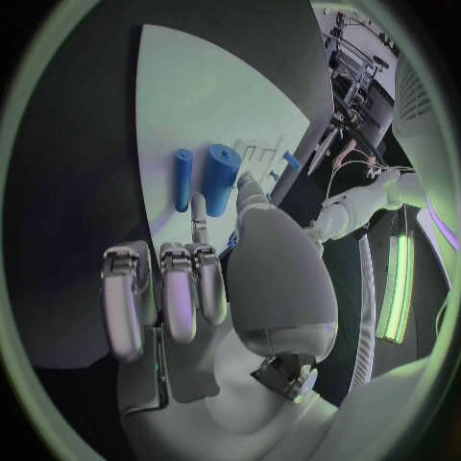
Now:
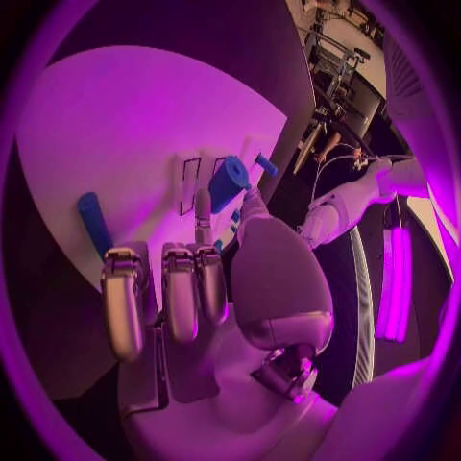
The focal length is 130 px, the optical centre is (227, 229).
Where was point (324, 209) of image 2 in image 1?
[335, 208]
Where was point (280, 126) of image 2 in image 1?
[304, 128]
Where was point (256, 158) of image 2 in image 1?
[285, 154]
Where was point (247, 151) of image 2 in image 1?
[279, 147]
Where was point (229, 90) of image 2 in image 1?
[277, 100]
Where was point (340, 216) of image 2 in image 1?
[350, 216]
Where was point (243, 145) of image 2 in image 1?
[277, 142]
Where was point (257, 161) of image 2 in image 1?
[285, 157]
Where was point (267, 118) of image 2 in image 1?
[296, 122]
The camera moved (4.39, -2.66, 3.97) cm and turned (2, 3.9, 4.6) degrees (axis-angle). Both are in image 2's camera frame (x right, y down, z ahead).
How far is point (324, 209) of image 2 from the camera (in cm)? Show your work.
Same point in image 1: (335, 208)
Lens distortion: too large to triangulate
Estimated depth ≈ 31.3 cm
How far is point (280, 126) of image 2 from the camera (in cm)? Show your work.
Same point in image 1: (304, 128)
Lens distortion: too large to triangulate
Estimated depth ≈ 24.6 cm
